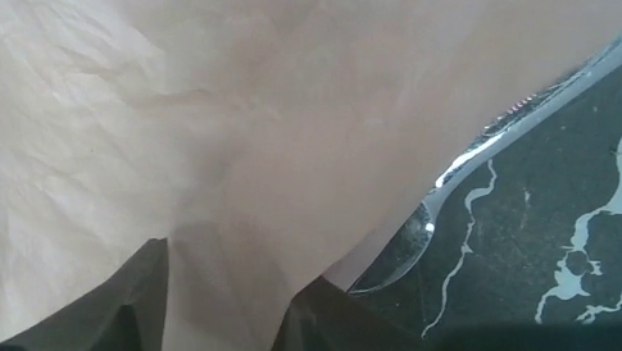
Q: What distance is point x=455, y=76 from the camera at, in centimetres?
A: 13.6 centimetres
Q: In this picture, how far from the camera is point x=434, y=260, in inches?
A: 7.0 inches
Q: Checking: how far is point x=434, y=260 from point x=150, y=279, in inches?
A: 3.6 inches
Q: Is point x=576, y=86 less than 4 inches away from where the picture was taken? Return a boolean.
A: False
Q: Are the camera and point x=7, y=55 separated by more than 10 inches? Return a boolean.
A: False
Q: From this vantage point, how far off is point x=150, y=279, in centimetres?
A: 12.4 centimetres
